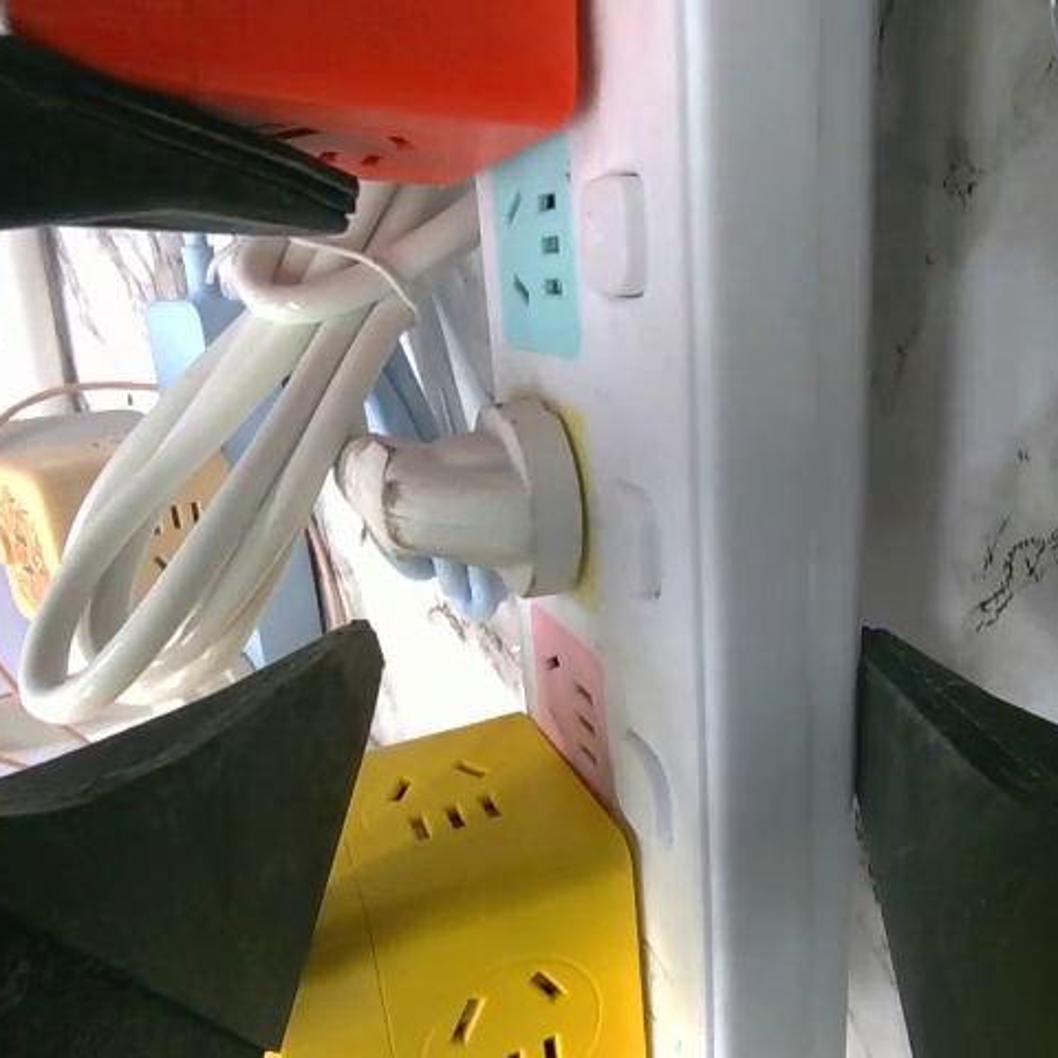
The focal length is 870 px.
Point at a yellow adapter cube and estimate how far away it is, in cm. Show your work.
Location: (479, 915)
Endpoints: (329, 887), (633, 887)
Apparent size = 633 - 329 = 304 px
True size ≈ 4.6 cm
Depth = focal length * true size / apparent size = 870 * 4.6 / 304 = 13.2 cm
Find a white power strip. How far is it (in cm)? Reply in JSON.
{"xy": [679, 281], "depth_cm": 9.8}
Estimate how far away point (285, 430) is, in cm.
16.1
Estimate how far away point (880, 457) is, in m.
0.17
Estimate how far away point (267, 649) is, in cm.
32.0
